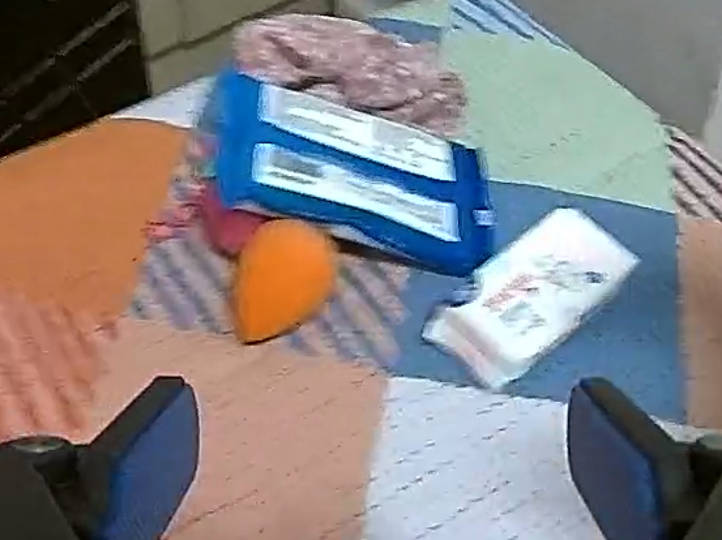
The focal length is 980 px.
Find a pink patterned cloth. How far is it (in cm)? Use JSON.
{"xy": [350, 64], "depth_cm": 46.6}
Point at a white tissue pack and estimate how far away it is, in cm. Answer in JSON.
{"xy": [533, 295], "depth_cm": 38.7}
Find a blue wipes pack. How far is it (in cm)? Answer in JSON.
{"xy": [350, 168], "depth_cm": 41.5}
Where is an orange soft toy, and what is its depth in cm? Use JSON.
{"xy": [281, 279], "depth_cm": 38.3}
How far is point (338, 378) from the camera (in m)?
0.384
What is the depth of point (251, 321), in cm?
38.5
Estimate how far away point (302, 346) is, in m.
0.394
